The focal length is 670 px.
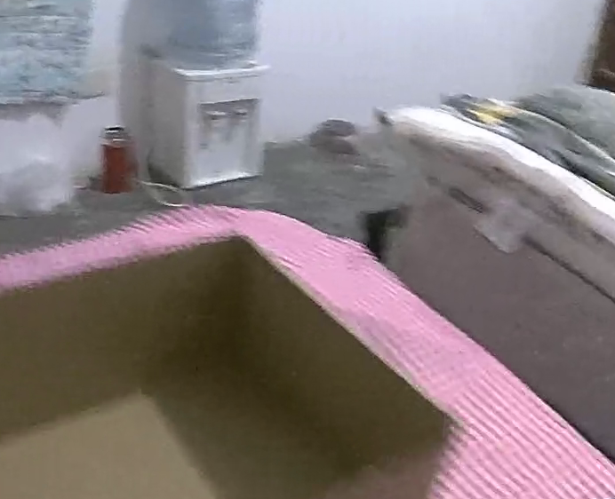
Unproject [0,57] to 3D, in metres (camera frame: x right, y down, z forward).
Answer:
(-0.833, -0.565, 1.654)

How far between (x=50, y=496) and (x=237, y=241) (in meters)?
0.207

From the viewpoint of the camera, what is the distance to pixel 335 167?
2167 mm

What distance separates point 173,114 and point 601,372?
1.466 metres

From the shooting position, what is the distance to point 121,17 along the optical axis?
5.973 ft

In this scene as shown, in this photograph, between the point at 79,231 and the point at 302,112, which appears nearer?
the point at 79,231

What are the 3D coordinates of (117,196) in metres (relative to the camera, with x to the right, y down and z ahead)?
(-0.537, -0.163, 1.850)

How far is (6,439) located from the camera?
1.326ft

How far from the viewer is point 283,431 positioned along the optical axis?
43.5cm

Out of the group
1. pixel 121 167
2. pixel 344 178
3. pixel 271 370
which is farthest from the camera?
pixel 344 178

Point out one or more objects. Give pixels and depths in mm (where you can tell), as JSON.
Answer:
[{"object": "white water dispenser", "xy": [211, 112]}, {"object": "open cardboard box", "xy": [135, 343], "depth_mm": 439}, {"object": "pink checked cloth", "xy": [499, 485], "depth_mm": 411}]

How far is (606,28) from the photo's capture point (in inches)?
115.73

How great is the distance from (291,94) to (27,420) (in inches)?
76.66

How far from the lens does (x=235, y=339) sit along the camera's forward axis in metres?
0.484

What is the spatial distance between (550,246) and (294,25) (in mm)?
1605

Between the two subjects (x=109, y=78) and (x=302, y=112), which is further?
(x=302, y=112)

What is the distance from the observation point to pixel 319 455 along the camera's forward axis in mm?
412

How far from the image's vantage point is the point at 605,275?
685 mm
